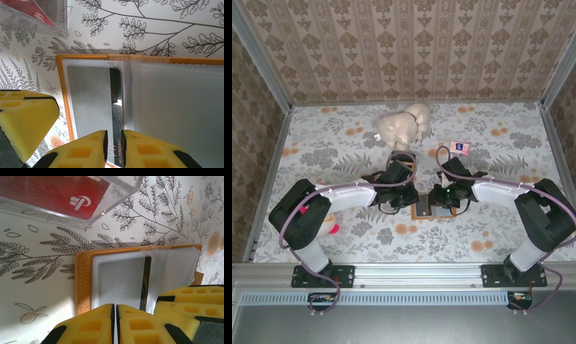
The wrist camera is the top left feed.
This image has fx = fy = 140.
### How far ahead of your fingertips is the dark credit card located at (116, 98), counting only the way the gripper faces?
Around 1.5 cm forward.

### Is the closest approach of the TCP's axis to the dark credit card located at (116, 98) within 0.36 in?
No.

